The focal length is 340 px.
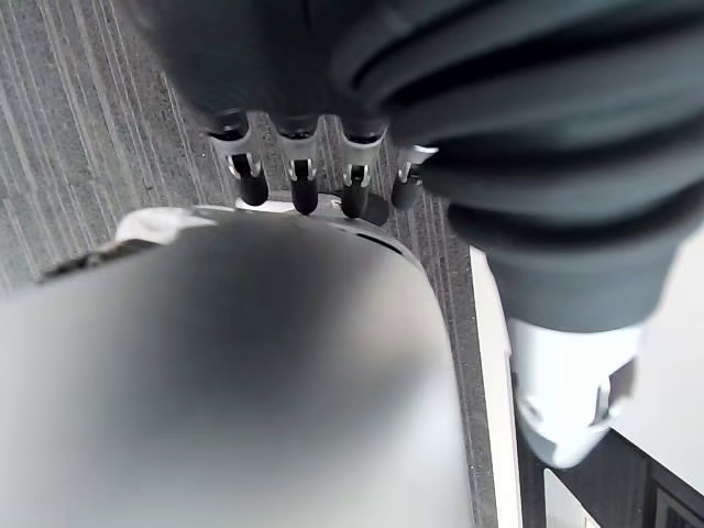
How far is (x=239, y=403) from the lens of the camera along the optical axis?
0.065 m

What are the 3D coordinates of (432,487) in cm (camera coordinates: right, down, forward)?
(1.7, 4.7, 8.0)

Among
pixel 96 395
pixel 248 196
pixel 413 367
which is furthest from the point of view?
pixel 248 196

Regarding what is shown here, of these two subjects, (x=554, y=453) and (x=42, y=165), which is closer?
(x=554, y=453)

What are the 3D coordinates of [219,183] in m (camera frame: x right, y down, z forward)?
(-0.248, -0.180, 0.610)

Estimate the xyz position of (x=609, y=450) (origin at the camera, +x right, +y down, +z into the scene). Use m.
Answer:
(0.297, 0.196, 0.411)

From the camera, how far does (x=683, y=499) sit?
0.314m

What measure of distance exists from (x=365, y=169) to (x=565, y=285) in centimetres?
14.7

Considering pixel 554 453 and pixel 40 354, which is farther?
pixel 554 453

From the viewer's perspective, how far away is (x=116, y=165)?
0.595 m

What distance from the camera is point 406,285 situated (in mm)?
103

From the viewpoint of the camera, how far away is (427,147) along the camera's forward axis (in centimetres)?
7.2

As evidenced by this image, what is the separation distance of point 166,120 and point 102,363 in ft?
2.155

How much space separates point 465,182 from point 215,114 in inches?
2.85

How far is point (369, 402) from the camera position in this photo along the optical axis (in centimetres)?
7.6

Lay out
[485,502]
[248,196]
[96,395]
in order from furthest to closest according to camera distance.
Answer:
[485,502] → [248,196] → [96,395]

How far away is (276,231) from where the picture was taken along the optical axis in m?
0.095

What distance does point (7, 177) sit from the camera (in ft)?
1.929

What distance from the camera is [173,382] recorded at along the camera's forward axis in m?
0.064

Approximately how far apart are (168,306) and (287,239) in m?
0.034

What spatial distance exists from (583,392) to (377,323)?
1.82 inches

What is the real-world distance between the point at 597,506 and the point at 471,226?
1.810 feet
